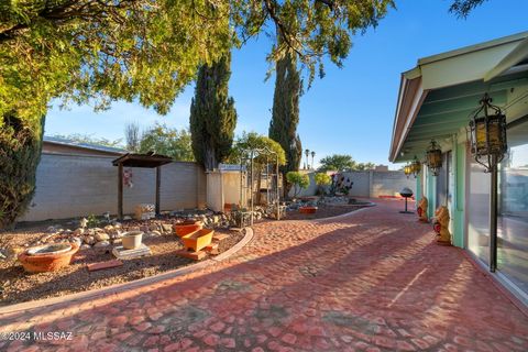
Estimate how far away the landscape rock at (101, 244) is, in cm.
519.3
